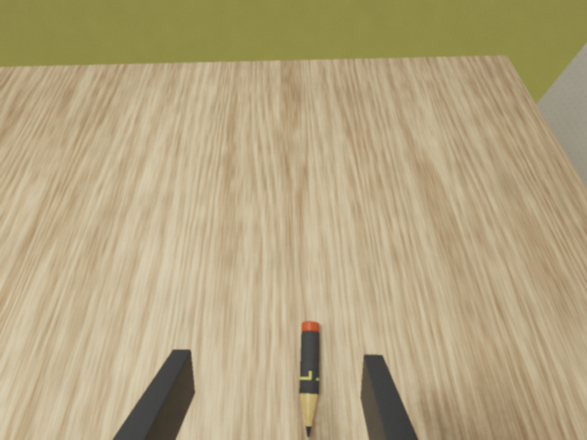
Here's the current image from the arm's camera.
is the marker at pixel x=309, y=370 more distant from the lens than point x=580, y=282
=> no
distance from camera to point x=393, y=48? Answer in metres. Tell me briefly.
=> From the viewpoint of this photo, point x=393, y=48 is 2.026 metres away.
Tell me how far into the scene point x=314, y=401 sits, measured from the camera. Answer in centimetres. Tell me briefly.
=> From the lens, point x=314, y=401 is about 27.7 centimetres away.
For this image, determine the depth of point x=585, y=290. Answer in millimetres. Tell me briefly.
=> In camera coordinates, point x=585, y=290 has a depth of 339 millimetres.
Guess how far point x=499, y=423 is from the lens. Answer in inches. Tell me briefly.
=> The camera sees point x=499, y=423 at a depth of 11.0 inches.
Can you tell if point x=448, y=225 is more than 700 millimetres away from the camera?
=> no
